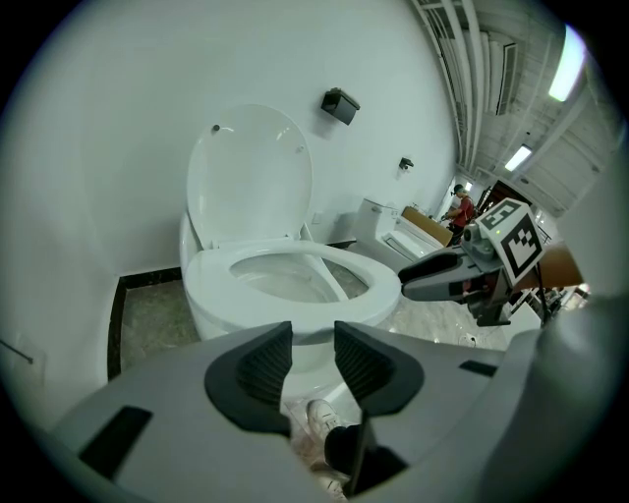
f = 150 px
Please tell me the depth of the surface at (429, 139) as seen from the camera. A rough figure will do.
135 cm.
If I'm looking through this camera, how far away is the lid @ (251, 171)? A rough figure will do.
37 cm.
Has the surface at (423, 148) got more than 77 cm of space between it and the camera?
Yes.
